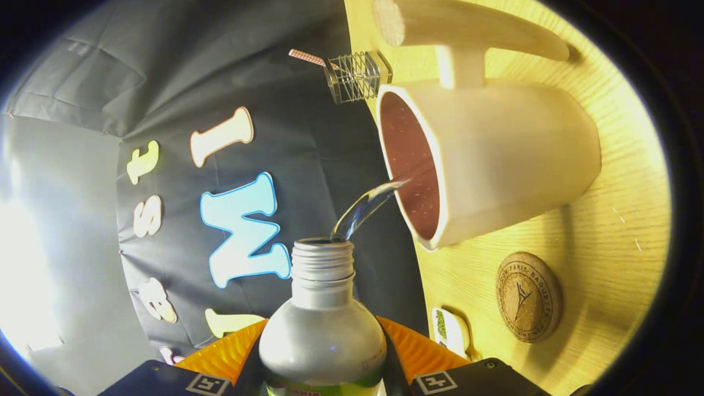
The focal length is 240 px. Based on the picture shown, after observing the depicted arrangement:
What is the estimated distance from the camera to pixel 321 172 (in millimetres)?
695

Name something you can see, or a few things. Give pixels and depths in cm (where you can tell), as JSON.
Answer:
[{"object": "wooden table", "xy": [608, 245]}, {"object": "big cream cup", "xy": [506, 157], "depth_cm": 7.0}, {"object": "small wire holder", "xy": [354, 76]}, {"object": "round cork coaster", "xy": [528, 296]}, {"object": "bottle", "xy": [322, 340], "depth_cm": 8.2}]

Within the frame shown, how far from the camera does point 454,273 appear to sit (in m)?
0.316

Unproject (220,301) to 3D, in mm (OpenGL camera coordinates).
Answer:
(-438, -393, -644)

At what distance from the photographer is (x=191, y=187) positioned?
2.492 ft

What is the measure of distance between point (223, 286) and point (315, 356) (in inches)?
29.51

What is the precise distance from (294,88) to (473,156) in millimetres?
884

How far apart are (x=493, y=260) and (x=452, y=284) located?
0.140m

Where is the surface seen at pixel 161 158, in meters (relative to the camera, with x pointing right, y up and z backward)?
(-0.852, 0.242, -0.828)

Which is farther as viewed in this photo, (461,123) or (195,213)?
(195,213)

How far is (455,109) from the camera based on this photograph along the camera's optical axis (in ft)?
0.235

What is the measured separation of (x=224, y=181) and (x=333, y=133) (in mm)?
413

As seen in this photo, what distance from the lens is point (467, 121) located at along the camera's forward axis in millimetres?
71

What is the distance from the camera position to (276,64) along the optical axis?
2.751 feet

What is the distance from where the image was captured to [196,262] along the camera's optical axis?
68.7cm

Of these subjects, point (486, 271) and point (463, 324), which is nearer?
point (486, 271)

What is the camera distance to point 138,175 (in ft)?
2.762

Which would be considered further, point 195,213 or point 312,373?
point 195,213
